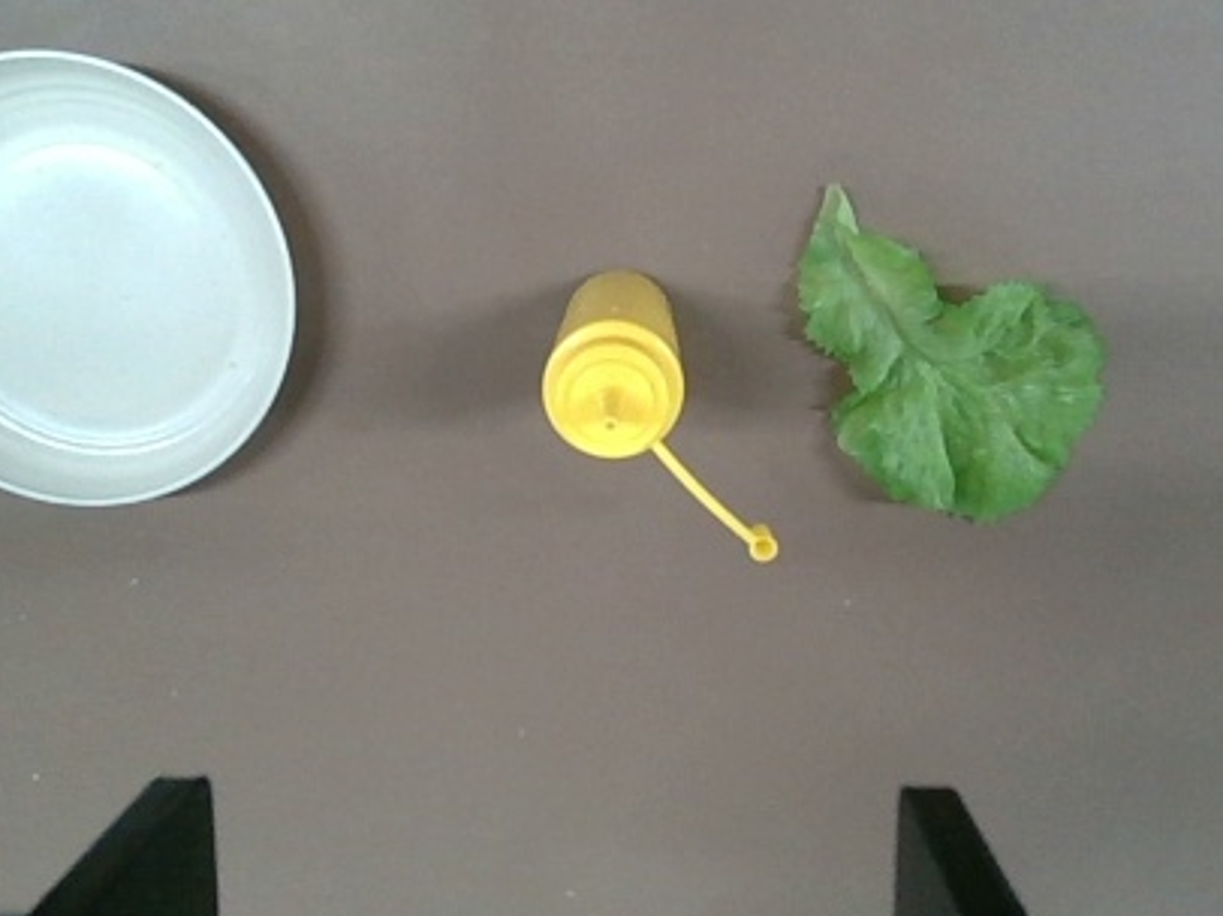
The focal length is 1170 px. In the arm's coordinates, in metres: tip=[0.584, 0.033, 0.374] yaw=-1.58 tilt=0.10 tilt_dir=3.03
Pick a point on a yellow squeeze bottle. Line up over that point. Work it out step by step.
Yellow squeeze bottle: pixel (613, 381)
Going straight down, the gripper lands at: (609, 423)
Offset right in the picture ≈ 0.001 m
Offset up in the picture ≈ 0.014 m
Picture right, in the arm's axes = (cos(yaw), sin(yaw)) = (cos(-1.58), sin(-1.58)) = (-0.009, -1.000)
Picture up, in the arm's axes = (-sin(yaw), cos(yaw)) = (1.000, -0.009)
Move = offset right × picture right + offset up × picture up = 0.001 × (-0.009, -1.000) + 0.014 × (1.000, -0.009) = (0.014, -0.001) m
Target = tip + move = (0.584, 0.033) + (0.014, -0.001) = (0.598, 0.032) m
Distance to move = √(0.014² + (-0.001)²) = 0.014 m
Already lined up (within 0.02 m)? 0.014 < 0.02, so yes
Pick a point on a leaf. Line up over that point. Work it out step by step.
Leaf: pixel (968, 411)
Going straight down, the gripper lands at: (609, 423)
Offset right in the picture ≈ 0.158 m
Offset up in the picture ≈ -0.033 m
Picture right, in the arm's axes = (cos(yaw), sin(yaw)) = (cos(-1.58), sin(-1.58)) = (-0.009, -1.000)
Picture up, in the arm's axes = (-sin(yaw), cos(yaw)) = (1.000, -0.009)
Move = offset right × picture right + offset up × picture up = 0.158 × (-0.009, -1.000) + (-0.033) × (1.000, -0.009) = (-0.034, -0.158) m
Target = tip + move = (0.584, 0.033) + (-0.034, -0.158) = (0.550, -0.125) m
Distance to move = √((-0.034)² + (-0.158)²) = 0.162 m
Already lined up (within 0.02 m)? 0.162 ≥ 0.02, so no
